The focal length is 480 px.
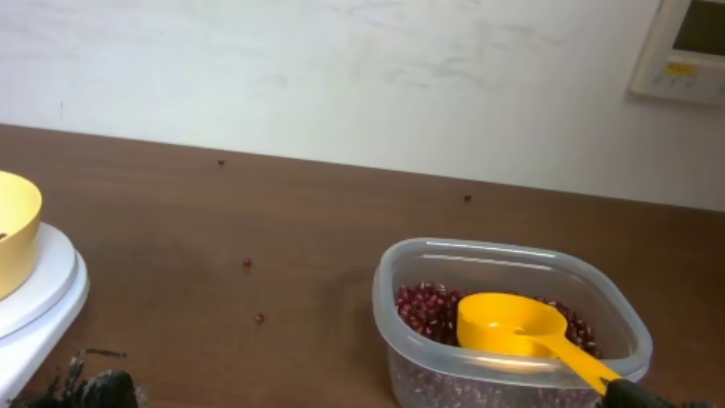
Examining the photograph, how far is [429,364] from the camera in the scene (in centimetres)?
24.5

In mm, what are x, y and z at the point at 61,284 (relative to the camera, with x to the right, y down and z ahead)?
(-195, 52, 312)

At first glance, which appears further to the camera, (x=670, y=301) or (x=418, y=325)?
(x=670, y=301)

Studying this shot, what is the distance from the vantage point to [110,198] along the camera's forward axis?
1.580 feet

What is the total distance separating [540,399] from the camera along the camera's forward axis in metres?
0.27

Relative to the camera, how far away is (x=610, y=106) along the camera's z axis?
23.17 inches

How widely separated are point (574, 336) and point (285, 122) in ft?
1.38

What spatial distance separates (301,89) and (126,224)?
0.832 ft

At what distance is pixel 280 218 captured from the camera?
1.596ft

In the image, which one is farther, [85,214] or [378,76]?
[378,76]

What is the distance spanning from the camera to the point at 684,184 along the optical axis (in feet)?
2.09

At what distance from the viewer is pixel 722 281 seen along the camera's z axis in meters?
0.49

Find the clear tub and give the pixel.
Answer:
(495, 396)

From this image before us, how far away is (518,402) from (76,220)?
40.1cm

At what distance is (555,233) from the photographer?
1.749 feet

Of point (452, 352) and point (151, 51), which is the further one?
point (151, 51)

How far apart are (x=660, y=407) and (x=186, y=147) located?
611 mm

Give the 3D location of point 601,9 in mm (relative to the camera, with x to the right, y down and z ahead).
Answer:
(267, -217, 538)

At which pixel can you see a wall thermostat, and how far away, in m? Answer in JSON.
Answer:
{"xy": [710, 39], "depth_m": 0.547}
